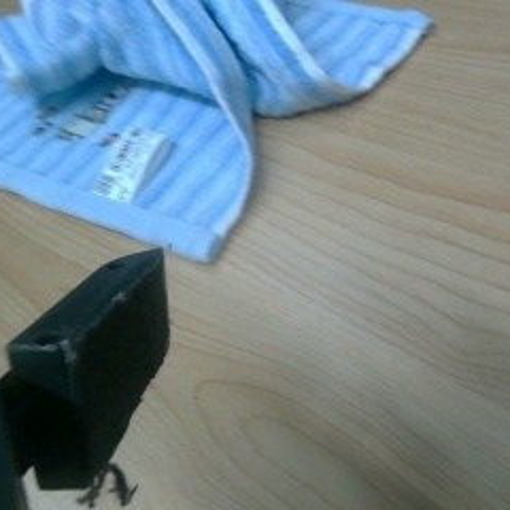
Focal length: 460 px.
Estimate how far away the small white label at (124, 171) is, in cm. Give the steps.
Actual span: about 3.8 cm
Edge pixels: (106, 197), (152, 133)
Span in the image = sqrt((152 - 106)^2 + (197 - 133)^2) = 79 px
Depth = focal length * actual span / span in the image = 460 * 3.8 / 79 = 22.1 cm
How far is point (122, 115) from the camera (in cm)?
25.7
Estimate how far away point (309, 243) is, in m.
0.184
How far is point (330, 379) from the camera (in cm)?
14.9
